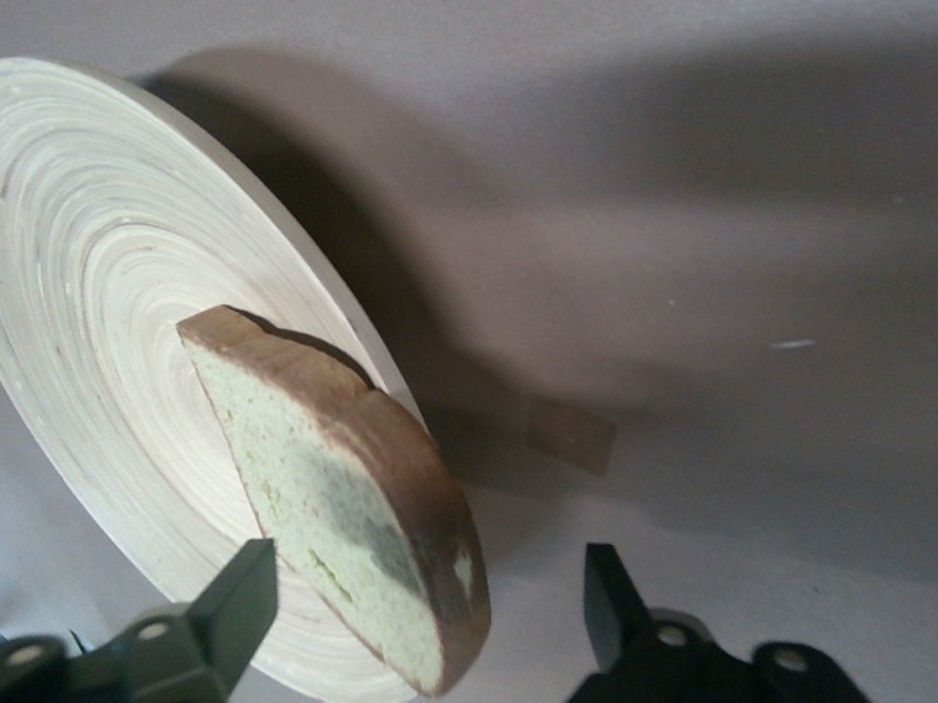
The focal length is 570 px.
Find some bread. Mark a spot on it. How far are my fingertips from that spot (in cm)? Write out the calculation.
Where the fingertips would meet: pixel (435, 560), depth ≈ 16.4 cm
Bread: pixel (362, 508), depth ≈ 15.6 cm
Ahead = object depth − fingertip depth = 15.6 − 16.4 = -0.8 cm
Right of the fingertips ≈ -1.9 cm
Down from the fingertips ≈ -1.7 cm
Distance = √(ahead² + right² + down²) = √((-0.8)² + (-1.9)² + (-1.7)²) = 2.7 cm
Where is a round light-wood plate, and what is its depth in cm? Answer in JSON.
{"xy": [135, 226], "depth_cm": 22.0}
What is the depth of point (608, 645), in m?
0.122
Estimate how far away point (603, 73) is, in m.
0.133
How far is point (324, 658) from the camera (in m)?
0.272
